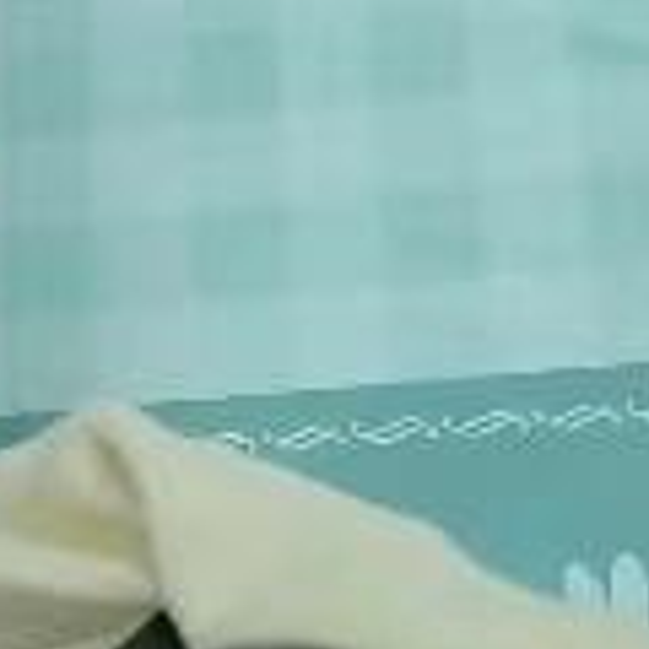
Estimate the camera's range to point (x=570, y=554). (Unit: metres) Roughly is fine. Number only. 0.50
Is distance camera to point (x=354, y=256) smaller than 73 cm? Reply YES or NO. YES
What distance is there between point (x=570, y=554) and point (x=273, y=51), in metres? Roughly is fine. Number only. 0.25
